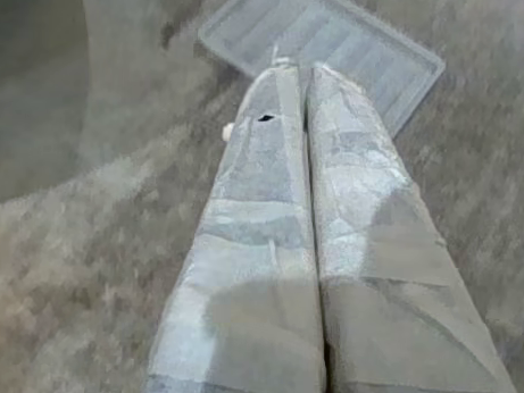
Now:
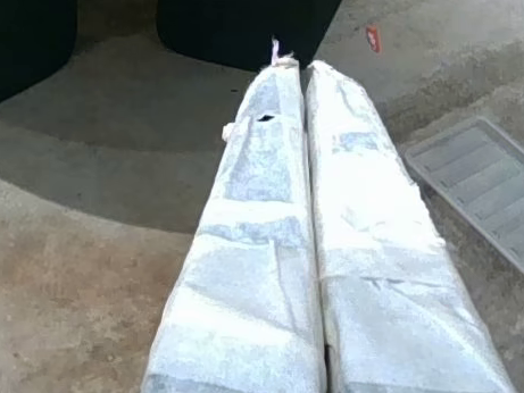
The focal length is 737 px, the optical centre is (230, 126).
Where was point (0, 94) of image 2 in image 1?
out of view
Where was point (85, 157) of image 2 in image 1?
out of view
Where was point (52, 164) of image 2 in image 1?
out of view
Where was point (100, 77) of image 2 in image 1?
out of view
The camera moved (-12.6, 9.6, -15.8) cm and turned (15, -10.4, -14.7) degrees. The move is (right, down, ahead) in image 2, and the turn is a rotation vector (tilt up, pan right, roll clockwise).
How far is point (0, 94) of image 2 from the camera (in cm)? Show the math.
Match in image 1: out of view, so can't triangulate
Estimated depth ~ 100.6 cm
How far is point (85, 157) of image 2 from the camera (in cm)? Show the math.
Match in image 1: out of view, so can't triangulate
Estimated depth ~ 97.4 cm
